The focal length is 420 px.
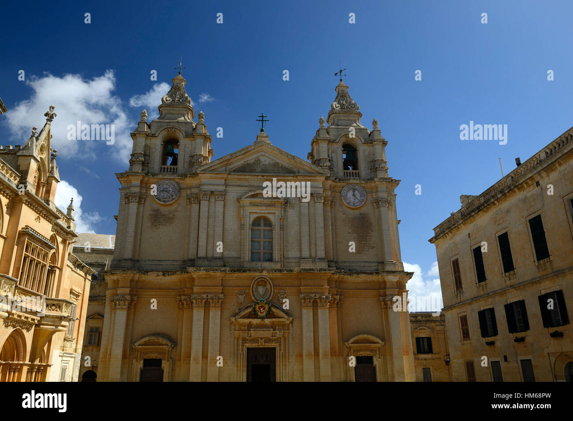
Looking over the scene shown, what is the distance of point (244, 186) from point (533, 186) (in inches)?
599

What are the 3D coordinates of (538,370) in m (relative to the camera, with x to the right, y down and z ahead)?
(10.94, 6.97, 18.03)

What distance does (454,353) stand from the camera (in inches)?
971

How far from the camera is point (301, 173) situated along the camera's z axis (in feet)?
85.0

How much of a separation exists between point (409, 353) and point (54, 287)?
60.5ft

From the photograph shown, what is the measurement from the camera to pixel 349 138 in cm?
2806

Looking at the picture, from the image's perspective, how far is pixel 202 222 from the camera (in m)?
24.0

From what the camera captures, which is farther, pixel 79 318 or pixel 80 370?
pixel 80 370

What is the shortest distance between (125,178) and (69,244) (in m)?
5.53

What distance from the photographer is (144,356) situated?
21812mm

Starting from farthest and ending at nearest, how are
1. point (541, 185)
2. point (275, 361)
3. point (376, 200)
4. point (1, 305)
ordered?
point (376, 200)
point (275, 361)
point (541, 185)
point (1, 305)

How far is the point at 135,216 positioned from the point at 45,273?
6563mm

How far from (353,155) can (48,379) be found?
2146 cm

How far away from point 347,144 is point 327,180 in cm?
402

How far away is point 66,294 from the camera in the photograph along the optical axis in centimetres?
2262

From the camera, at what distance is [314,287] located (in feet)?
75.0

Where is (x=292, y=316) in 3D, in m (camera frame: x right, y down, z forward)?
(0.33, 5.78, 22.69)

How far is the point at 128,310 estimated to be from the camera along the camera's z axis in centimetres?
2236

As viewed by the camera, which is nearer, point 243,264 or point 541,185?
point 541,185

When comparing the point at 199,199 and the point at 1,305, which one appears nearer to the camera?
the point at 1,305

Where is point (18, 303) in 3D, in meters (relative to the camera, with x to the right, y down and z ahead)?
(-9.98, 3.48, 15.45)

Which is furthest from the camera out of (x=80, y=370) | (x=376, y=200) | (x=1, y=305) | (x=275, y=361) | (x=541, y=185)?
(x=80, y=370)

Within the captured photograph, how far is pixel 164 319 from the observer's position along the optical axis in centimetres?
2267
